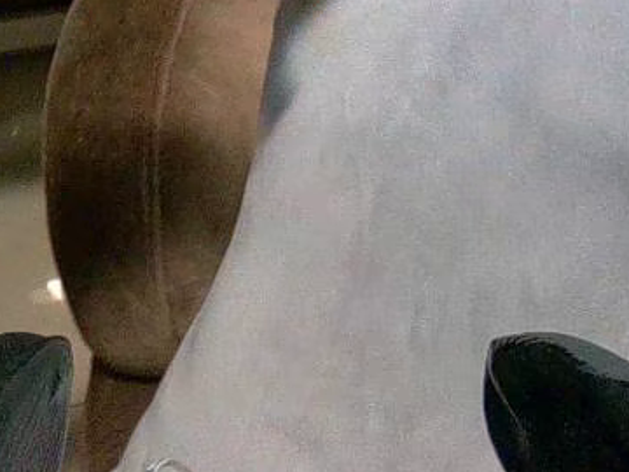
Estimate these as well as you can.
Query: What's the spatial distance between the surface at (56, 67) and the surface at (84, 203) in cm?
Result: 9.8 cm
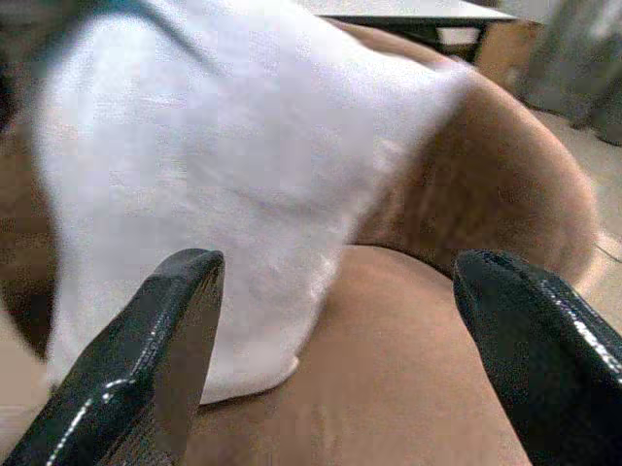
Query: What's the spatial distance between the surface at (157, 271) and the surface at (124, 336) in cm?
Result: 2.1 cm
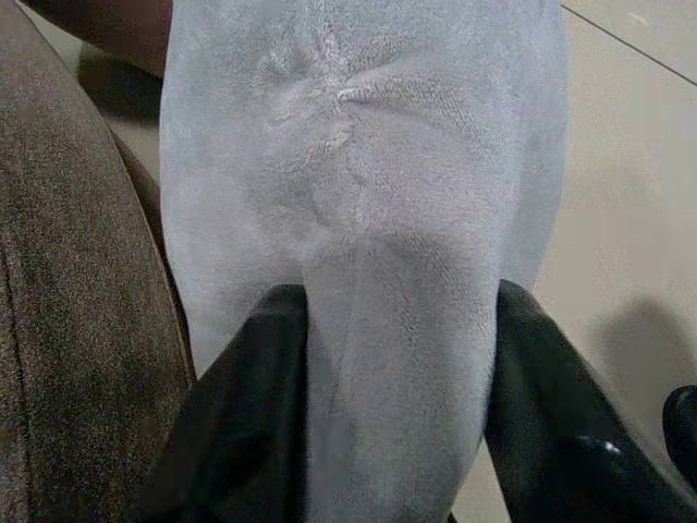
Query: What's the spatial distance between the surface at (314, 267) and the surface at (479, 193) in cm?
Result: 3.2 cm
